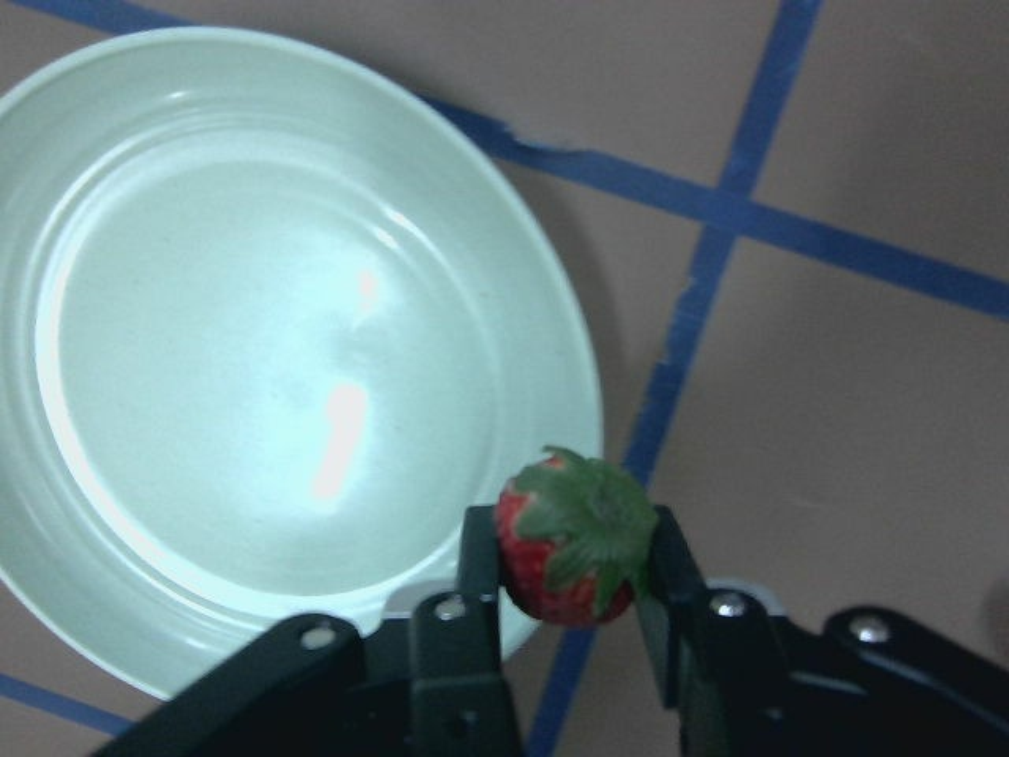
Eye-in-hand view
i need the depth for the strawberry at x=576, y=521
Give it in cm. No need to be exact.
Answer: 13 cm
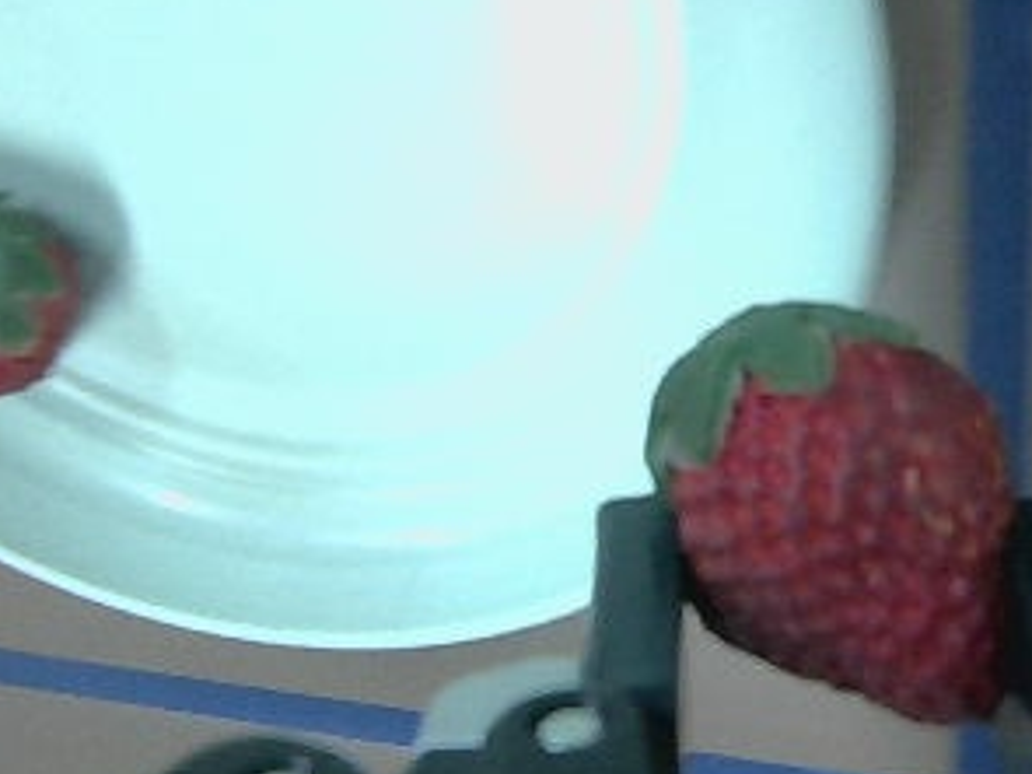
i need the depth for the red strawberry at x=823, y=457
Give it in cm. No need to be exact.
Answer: 13 cm
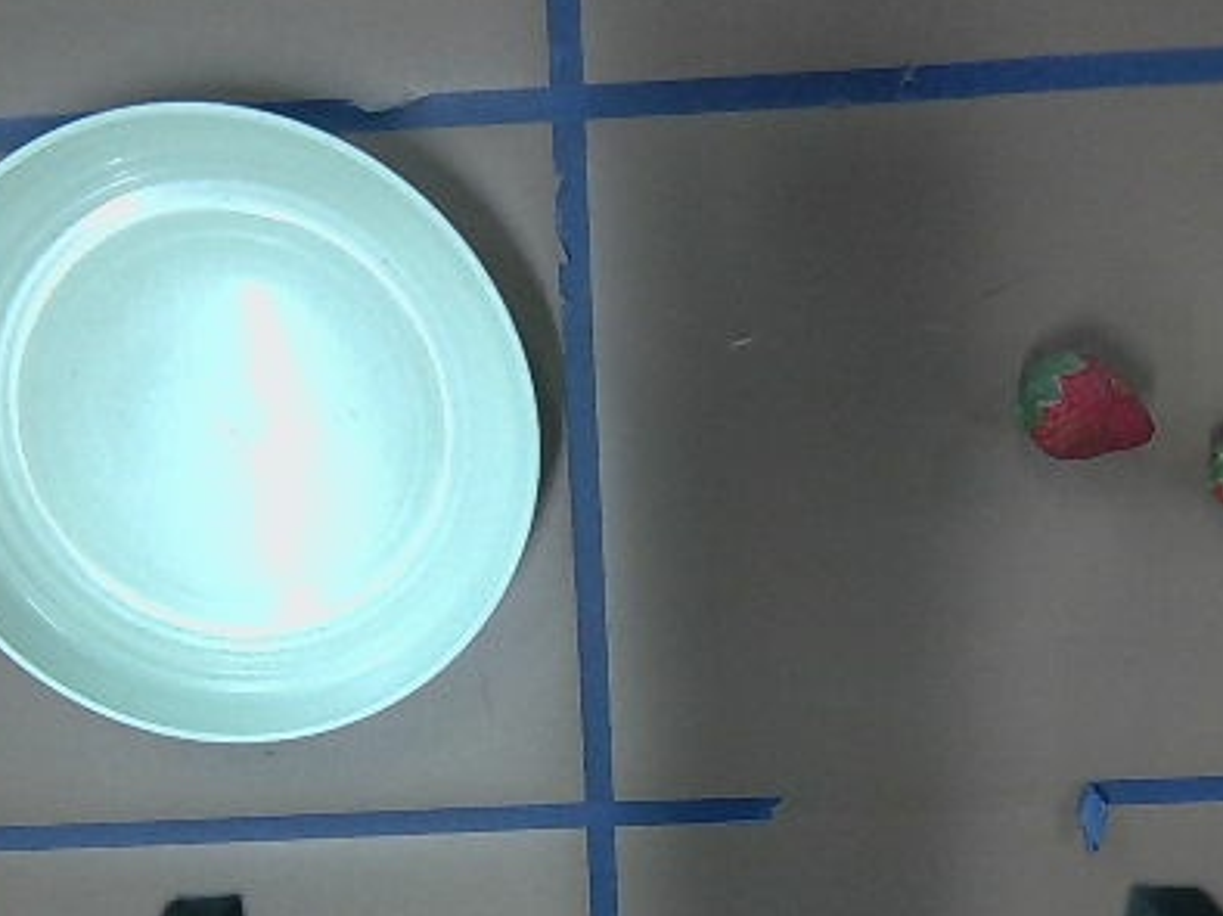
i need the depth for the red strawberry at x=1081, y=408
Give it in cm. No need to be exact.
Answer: 43 cm
